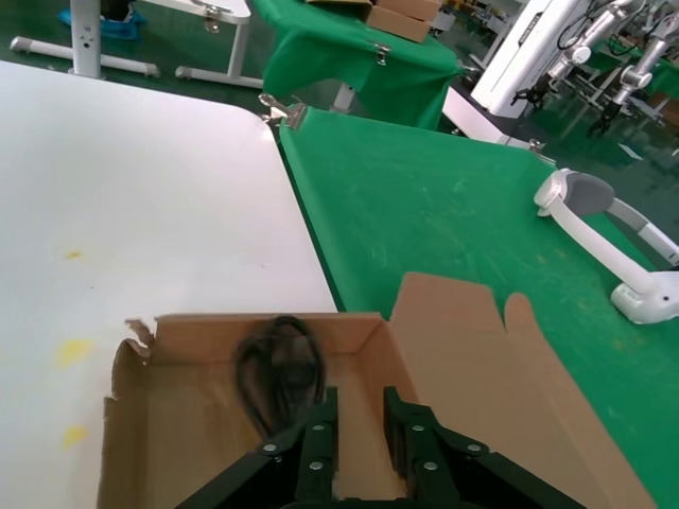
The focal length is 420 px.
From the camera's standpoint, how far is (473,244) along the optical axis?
20.94 inches

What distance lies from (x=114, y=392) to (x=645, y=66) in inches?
101.00

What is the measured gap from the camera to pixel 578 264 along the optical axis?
1.943ft

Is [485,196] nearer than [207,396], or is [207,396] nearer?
[207,396]

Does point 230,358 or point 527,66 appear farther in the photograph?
point 527,66

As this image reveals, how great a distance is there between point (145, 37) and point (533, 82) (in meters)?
2.09

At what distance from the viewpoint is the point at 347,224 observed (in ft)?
1.54

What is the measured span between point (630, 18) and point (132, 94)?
2.15 meters

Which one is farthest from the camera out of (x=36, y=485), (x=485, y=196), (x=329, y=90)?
(x=329, y=90)

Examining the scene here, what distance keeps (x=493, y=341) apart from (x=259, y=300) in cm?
22.6

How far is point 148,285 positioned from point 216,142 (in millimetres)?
231

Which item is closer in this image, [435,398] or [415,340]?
[435,398]

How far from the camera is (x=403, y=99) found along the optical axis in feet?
4.03

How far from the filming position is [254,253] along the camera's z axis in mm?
404

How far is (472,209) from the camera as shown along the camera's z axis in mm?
592

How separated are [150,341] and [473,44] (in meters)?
5.83

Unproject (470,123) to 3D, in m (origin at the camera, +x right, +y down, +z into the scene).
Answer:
(0.750, -0.772, 2.405)

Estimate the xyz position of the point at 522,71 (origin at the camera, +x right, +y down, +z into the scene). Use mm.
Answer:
(951, -971, 2163)

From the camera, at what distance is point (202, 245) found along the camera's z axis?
388 mm

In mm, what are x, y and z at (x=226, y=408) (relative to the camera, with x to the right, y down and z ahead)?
(-82, 109, 294)

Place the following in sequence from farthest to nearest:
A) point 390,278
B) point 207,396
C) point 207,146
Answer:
1. point 207,146
2. point 390,278
3. point 207,396

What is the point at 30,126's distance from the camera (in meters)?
0.41

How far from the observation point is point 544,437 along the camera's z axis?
0.35 meters
